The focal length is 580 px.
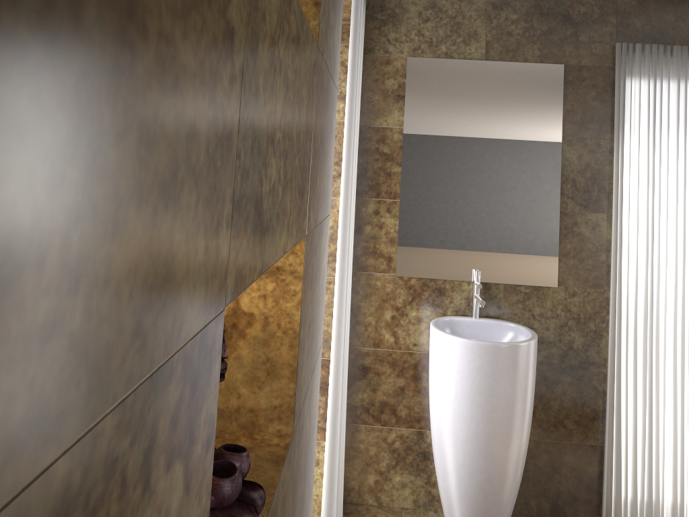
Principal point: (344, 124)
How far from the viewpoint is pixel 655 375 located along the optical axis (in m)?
2.68

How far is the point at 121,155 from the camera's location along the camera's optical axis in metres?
0.28

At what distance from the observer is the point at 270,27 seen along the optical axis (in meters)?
0.63

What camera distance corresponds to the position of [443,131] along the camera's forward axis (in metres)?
2.86

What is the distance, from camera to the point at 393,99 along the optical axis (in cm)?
289

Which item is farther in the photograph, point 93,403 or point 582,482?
point 582,482

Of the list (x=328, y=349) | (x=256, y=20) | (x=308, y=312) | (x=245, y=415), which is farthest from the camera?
(x=328, y=349)

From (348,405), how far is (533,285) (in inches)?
41.3

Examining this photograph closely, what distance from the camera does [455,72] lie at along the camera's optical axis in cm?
288

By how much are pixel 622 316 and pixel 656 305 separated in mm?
159

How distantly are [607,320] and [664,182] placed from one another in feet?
2.31

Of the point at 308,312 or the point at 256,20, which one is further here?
the point at 308,312

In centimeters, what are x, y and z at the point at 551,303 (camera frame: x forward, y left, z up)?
(277, -99, -85)

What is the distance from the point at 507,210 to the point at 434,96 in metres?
0.65

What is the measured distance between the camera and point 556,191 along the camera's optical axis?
2.80m

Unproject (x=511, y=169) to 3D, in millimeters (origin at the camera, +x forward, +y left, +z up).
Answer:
(2824, -809, -217)

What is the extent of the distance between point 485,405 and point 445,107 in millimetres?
1325

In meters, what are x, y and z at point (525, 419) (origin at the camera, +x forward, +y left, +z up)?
(2.38, -0.74, -1.20)

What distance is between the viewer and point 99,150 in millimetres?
255

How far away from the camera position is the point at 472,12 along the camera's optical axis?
2.91m

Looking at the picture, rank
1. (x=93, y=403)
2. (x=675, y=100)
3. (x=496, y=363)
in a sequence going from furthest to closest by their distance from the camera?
(x=675, y=100) > (x=496, y=363) > (x=93, y=403)

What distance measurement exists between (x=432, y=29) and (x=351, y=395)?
1.82 meters

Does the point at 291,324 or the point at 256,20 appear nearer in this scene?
the point at 256,20
